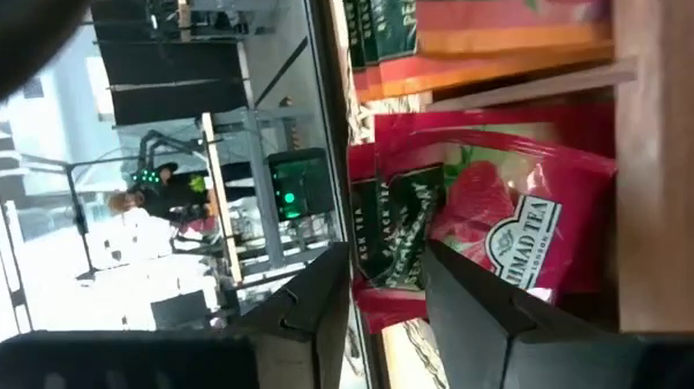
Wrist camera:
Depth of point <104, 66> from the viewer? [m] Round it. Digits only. 3.3
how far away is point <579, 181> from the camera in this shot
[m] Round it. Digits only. 0.1
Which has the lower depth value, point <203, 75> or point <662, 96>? point <662, 96>
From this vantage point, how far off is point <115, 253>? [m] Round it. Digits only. 3.2
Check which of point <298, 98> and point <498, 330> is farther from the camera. point <298, 98>
